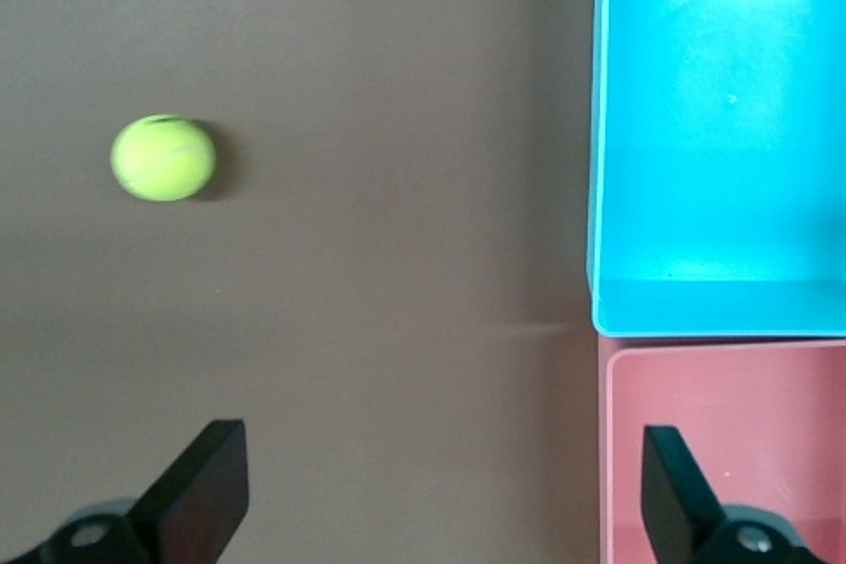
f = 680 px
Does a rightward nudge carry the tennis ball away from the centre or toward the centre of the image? toward the centre
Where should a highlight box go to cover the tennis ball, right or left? left
